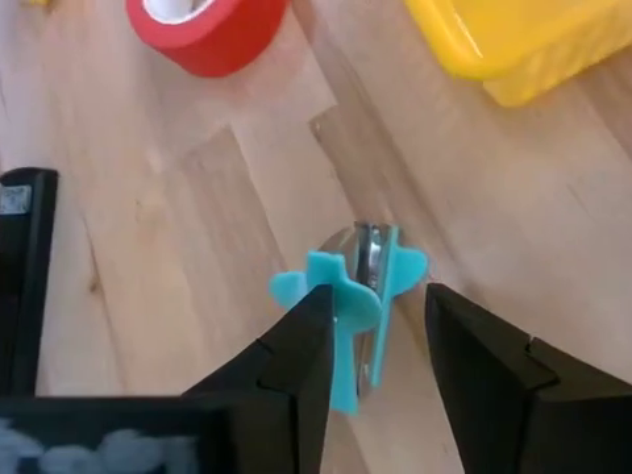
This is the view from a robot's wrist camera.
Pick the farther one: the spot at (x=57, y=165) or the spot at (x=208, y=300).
The spot at (x=57, y=165) is the more distant one.
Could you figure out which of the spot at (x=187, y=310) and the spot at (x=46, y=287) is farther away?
The spot at (x=46, y=287) sits farther back.
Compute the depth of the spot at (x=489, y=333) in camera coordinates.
Maybe 0.075 m.
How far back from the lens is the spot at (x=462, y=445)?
Estimated at 0.082 m.
